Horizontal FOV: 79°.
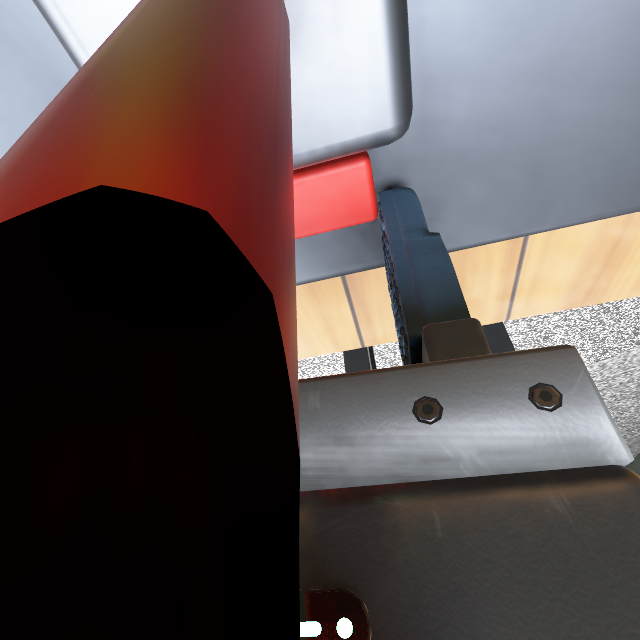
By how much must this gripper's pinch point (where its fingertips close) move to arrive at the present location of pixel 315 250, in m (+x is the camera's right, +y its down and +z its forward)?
(-0.001, -0.001, 0.002)

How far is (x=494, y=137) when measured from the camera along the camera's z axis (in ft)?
0.339

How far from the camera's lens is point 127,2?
60mm

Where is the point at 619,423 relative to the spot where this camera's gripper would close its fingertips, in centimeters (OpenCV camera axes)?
(197.0, 70.4, 239.9)

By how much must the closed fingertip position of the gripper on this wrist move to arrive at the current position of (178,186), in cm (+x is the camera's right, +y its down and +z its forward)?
(-0.7, 1.7, -11.1)

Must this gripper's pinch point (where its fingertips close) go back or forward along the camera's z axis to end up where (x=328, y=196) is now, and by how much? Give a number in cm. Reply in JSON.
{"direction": "back", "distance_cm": 2.8}

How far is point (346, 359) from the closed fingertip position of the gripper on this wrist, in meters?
0.275

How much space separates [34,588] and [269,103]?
0.123 feet

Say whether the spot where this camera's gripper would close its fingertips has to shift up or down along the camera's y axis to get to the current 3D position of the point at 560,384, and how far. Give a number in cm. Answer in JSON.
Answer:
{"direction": "down", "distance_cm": 3.3}

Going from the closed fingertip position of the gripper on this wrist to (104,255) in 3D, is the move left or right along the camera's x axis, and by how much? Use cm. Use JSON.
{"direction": "left", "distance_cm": 2.0}

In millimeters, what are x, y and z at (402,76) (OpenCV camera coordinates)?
(15, -45, 72)

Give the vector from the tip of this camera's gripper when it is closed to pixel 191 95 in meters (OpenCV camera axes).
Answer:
(-0.008, 0.009, -0.105)

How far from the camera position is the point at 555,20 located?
0.084 metres

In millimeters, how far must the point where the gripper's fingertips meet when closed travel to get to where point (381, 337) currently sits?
125

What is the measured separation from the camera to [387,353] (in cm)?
170.0

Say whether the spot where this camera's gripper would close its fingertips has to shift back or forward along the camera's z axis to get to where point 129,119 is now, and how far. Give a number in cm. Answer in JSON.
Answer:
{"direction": "back", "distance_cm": 10.9}

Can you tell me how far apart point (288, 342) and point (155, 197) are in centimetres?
3.4

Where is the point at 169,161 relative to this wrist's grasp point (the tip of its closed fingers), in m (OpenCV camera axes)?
(-0.008, 0.015, -0.110)

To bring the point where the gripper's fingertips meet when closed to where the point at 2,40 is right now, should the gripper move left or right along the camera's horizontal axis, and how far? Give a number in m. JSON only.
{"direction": "left", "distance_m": 0.066}

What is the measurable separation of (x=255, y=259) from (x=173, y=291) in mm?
22
